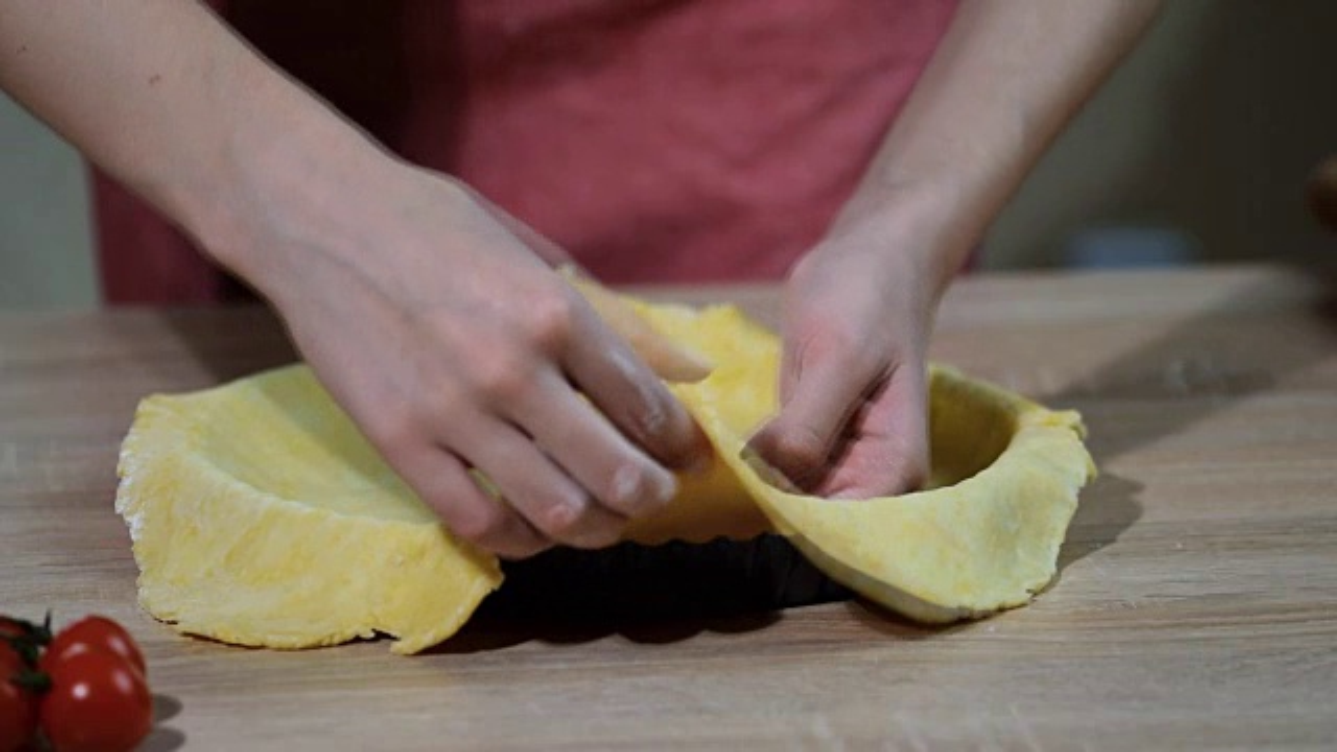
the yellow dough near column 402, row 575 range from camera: 91.8 centimeters.
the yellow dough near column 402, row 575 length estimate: 32.0 centimeters.
